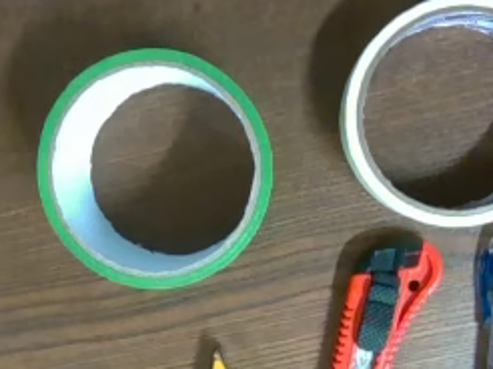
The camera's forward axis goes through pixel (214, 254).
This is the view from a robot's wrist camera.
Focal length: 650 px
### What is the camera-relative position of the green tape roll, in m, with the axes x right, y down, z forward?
(-0.029, -0.069, 0.243)

